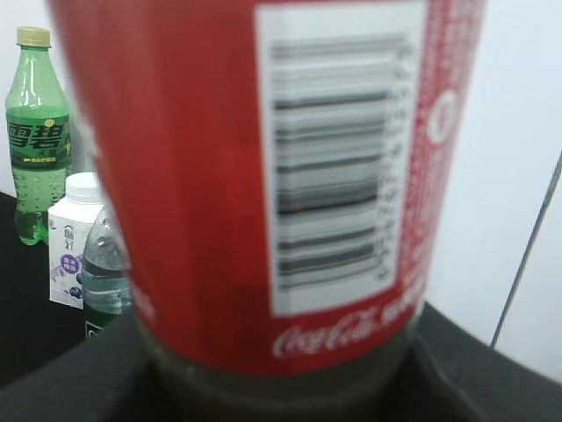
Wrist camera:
Estimate the distance between the camera and the spot at pixel (488, 295). Roughly is fine. Answer in a sentence. -> The camera sees the spot at pixel (488, 295) at a depth of 0.44 m.
What's the camera's distance to the spot at pixel (152, 377)? Roughly is fine. Answer in a sentence. -> Measured from the camera, the spot at pixel (152, 377) is 0.07 m away.
Depth to the spot at pixel (519, 98), please. Roughly is fine. Answer in a sentence. -> The z-distance from the camera to the spot at pixel (519, 98) is 0.38 m.
Roughly how far is the spot at pixel (504, 122) from the spot at pixel (498, 70) in the actual scene? Roughly is fine. Answer in a sentence. -> The distance from the spot at pixel (504, 122) to the spot at pixel (498, 70) is 0.05 m.
Given the spot at pixel (24, 104) and the spot at pixel (498, 70), return the one farther from the camera. Answer in a sentence. -> Ranking the spot at pixel (24, 104) and the spot at pixel (498, 70) by depth, the farther comes out as the spot at pixel (24, 104).
